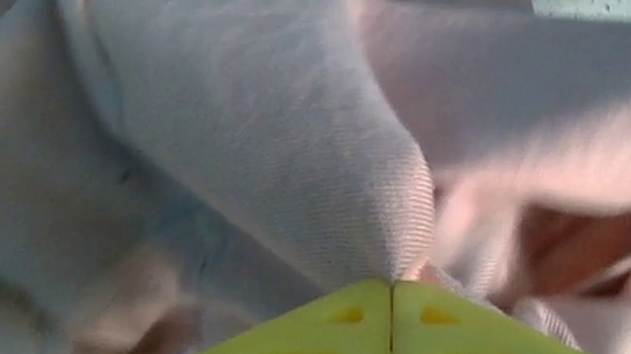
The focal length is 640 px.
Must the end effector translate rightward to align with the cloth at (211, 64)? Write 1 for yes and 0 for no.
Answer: 0
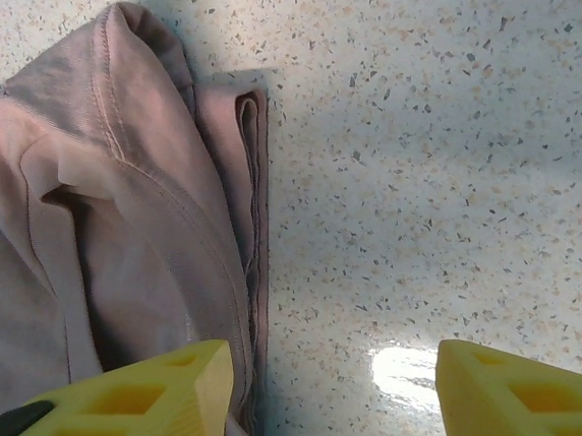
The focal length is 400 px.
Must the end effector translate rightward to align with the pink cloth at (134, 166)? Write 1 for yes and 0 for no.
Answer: 0
